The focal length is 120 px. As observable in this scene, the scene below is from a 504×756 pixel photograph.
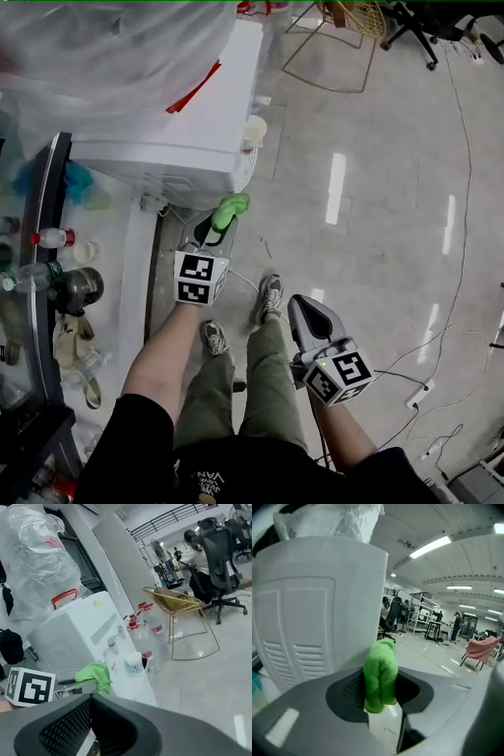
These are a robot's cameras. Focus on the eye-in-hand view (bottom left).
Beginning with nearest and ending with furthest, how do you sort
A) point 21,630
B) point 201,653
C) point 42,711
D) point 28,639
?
point 42,711, point 28,639, point 21,630, point 201,653

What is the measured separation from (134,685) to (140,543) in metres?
5.296

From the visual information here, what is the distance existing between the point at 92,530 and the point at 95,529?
4.2cm

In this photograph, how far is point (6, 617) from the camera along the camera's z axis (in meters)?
0.575

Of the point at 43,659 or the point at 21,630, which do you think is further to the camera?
the point at 21,630

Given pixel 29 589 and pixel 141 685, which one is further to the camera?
pixel 141 685

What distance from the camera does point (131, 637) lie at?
1058 millimetres

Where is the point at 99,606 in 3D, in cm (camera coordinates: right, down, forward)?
(-8.8, -8.1, 40.0)

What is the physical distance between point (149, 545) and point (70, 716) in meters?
2.869

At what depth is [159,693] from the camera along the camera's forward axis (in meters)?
0.872

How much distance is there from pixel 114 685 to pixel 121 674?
0.319 feet

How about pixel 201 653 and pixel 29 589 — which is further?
pixel 201 653

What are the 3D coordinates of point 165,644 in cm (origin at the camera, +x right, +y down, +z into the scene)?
(46.1, 15.8, 143.0)

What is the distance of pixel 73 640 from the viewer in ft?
0.997

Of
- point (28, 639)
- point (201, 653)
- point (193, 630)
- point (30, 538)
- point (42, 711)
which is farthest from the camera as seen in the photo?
point (193, 630)

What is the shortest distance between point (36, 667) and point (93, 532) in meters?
1.976

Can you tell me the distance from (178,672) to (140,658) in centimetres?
67.1

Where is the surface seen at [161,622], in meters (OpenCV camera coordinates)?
(0.419, -0.089, 1.460)

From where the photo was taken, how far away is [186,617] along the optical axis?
1.858 metres

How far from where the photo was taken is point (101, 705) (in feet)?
0.275

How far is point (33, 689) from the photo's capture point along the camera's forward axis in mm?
145

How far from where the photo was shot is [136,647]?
1047 millimetres

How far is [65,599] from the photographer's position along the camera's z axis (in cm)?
37.1
